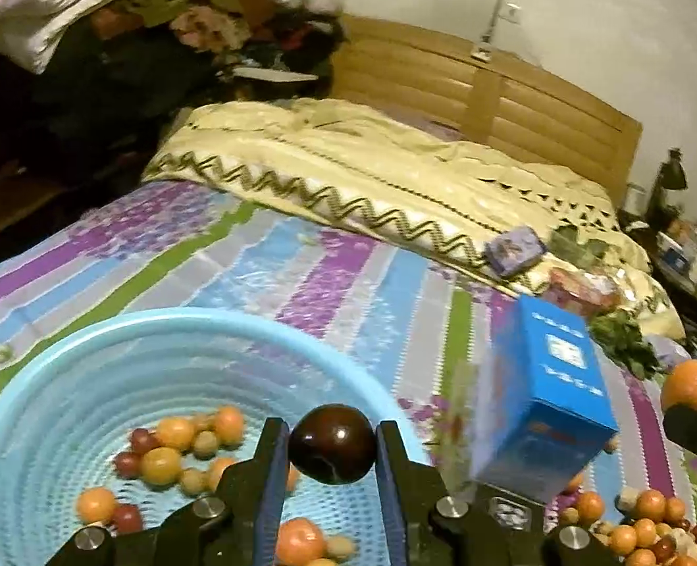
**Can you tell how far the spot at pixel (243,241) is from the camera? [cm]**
70.4 cm

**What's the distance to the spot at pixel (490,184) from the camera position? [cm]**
119.7 cm

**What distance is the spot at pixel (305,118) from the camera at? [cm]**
124.9 cm

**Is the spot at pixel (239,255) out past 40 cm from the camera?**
yes

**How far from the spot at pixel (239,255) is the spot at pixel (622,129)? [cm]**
175.0 cm

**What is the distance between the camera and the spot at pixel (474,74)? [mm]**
1555 mm

